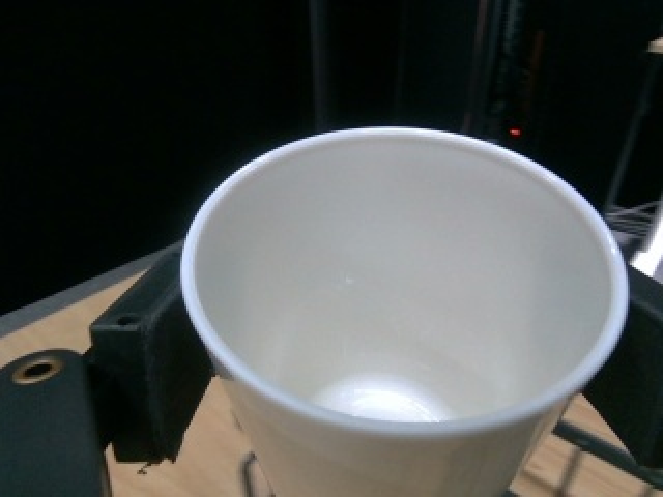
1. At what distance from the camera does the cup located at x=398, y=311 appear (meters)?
I'd estimate 0.134 m.
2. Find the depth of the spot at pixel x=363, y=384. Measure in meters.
Its depth is about 0.144 m.
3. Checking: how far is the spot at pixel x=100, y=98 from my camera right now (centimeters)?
Close to 91.5 cm.
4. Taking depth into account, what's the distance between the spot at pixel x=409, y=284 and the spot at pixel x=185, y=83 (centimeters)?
109.3 cm
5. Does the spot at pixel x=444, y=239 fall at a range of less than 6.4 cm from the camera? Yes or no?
no
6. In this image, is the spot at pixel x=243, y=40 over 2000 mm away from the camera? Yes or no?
no
